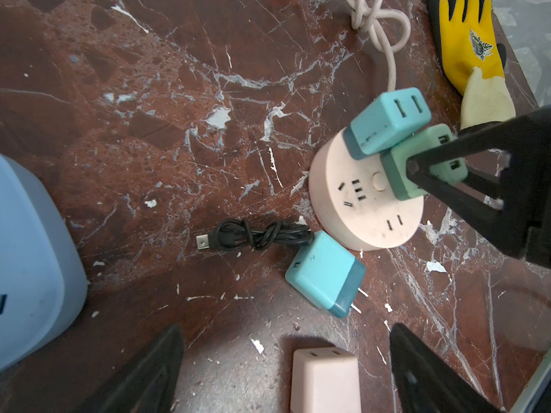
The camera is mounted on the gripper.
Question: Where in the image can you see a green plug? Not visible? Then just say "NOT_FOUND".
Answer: 398,166

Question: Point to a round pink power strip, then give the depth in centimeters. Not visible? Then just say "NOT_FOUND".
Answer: 368,210, 18.2 cm

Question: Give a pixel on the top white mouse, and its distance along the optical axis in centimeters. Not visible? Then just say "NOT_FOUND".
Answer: NOT_FOUND

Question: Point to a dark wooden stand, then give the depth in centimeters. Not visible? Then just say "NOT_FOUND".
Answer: NOT_FOUND

